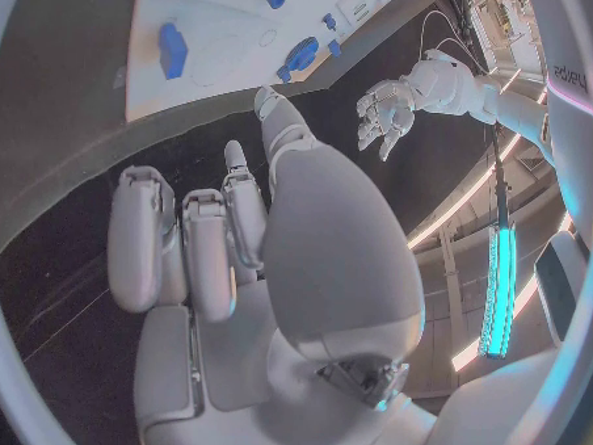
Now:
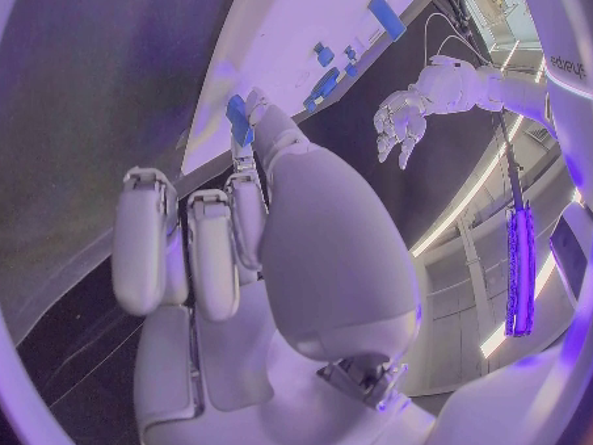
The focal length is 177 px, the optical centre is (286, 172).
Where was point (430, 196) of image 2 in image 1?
[413, 200]
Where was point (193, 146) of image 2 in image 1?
[133, 89]
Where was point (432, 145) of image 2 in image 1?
[418, 147]
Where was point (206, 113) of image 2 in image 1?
[141, 49]
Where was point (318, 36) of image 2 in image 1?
out of view
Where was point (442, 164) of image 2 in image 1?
[428, 171]
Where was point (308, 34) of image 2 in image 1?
out of view
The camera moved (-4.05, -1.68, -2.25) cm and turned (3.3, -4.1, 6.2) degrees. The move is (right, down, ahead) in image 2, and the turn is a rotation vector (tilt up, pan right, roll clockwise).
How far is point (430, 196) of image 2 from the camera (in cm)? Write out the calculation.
Same point in image 1: (413, 200)
Lens distortion: too large to triangulate
Depth ≈ 95.5 cm
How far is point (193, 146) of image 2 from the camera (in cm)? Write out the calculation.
Same point in image 1: (133, 89)
Lens distortion: too large to triangulate
Depth ≈ 13.8 cm
